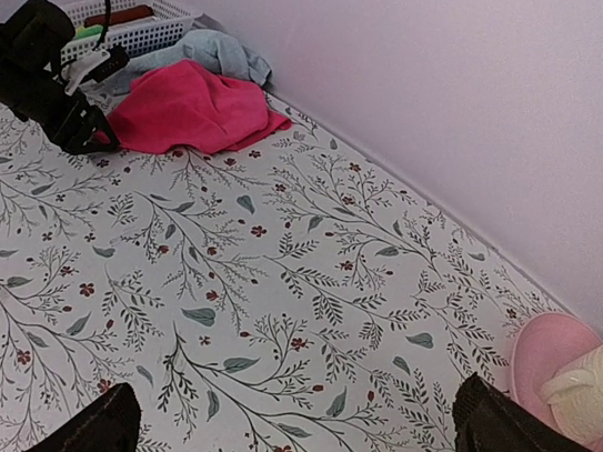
Which is the more distant of the point at (387, 92) and the point at (434, 26)?
(A) the point at (434, 26)
(B) the point at (387, 92)

B

Tell me which of the point at (193, 322) and the point at (218, 89) sits nearer to the lens.
(A) the point at (193, 322)
(B) the point at (218, 89)

A

Which has the larger distance to the camera, the point at (285, 169) or the point at (14, 365)?
(A) the point at (14, 365)
(B) the point at (285, 169)

B

Can you tell how far the point at (191, 140) is from the camera?
(A) 48 centimetres
(B) 106 centimetres
(C) 156 centimetres
(D) 72 centimetres

A

How far is the point at (193, 322) located from the point at (191, 140)?
(A) 9 centimetres
(B) 26 centimetres
(C) 15 centimetres

B

